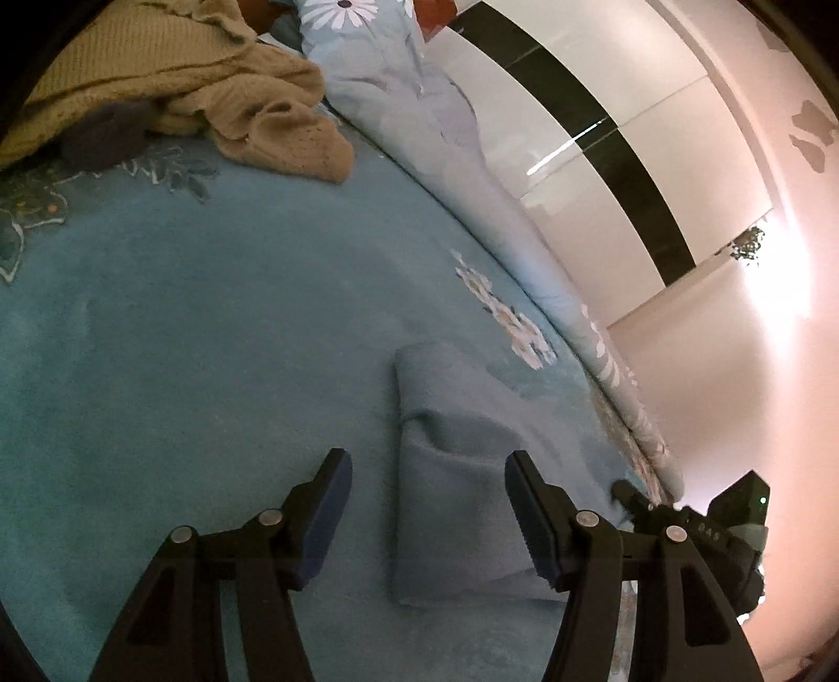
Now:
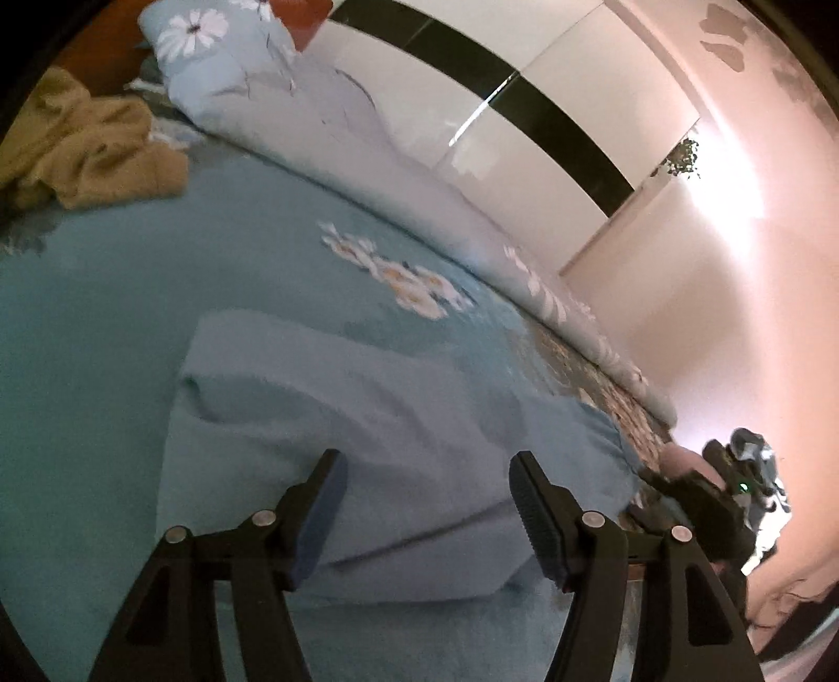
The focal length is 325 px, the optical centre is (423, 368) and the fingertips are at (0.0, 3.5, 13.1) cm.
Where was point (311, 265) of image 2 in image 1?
[455, 297]
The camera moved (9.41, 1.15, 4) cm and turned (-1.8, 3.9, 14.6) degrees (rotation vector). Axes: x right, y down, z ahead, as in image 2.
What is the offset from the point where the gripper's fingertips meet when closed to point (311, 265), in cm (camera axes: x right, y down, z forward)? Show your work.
Same point in image 1: (455, 297)
Lens distortion: too large to triangulate
Depth: about 27.9 cm
Right of the camera: about -10.5 cm
Down from the camera: about -9.6 cm
From the fingertips = (right, down, depth) - fingertips = (-10.5, -9.6, 27.9) - (0.0, 3.5, 13.1) = (-10.5, -13.1, 14.8) cm
Would closing now pinch that exact spot? no
